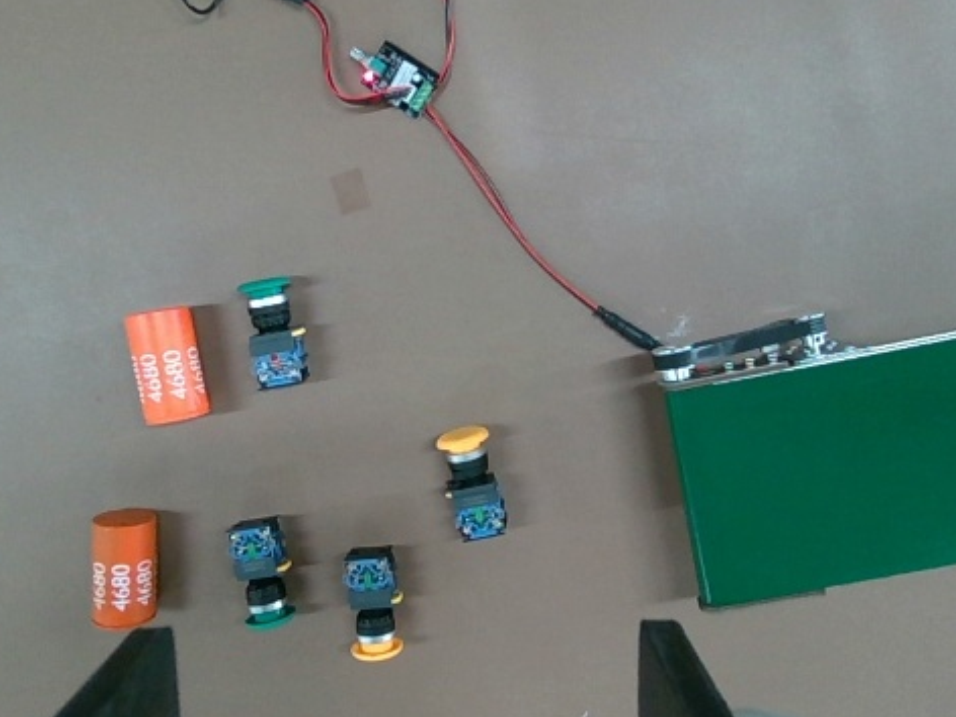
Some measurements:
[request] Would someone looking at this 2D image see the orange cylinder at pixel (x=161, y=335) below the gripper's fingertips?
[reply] No
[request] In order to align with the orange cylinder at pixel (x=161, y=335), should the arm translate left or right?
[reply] left
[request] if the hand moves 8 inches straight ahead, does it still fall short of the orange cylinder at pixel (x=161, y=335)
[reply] Yes
